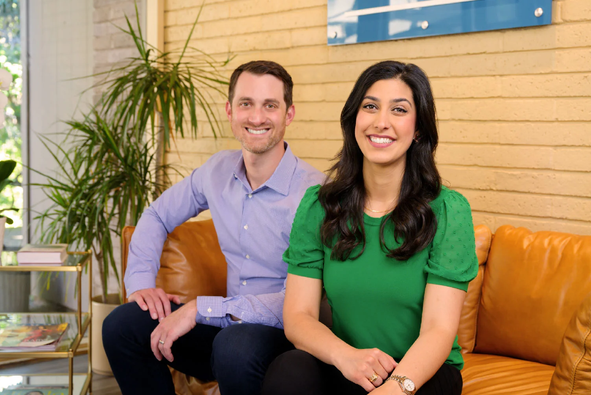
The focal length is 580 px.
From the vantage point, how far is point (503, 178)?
2403mm

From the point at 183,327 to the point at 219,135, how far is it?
187cm

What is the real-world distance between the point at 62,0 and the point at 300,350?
2.82 meters

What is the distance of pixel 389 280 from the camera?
1514 mm

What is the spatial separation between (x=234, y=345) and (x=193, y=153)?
2.18 m

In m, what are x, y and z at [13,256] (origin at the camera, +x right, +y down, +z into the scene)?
(-1.16, 0.24, 2.42)

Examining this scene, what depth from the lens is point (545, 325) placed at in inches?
74.5

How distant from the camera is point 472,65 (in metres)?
2.44

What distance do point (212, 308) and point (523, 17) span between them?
161 centimetres

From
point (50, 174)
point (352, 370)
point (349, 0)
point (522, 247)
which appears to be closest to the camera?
point (352, 370)

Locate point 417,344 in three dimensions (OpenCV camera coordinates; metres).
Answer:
(0.29, 0.35, 1.40)

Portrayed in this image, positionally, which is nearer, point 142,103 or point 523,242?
point 523,242

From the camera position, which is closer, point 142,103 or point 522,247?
point 522,247

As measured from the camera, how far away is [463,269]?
146 cm

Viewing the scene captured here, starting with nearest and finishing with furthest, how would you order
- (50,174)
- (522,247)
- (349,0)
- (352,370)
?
(352,370)
(522,247)
(349,0)
(50,174)

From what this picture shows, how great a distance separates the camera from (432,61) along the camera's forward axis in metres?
2.55

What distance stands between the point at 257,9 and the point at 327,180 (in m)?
1.84

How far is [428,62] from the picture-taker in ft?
8.41

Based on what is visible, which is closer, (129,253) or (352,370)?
(352,370)

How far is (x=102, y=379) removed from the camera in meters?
2.95

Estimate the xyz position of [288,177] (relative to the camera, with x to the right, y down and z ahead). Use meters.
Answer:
(-0.02, -0.07, 2.03)

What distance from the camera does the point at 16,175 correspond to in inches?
133

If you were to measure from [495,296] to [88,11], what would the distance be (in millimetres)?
2854
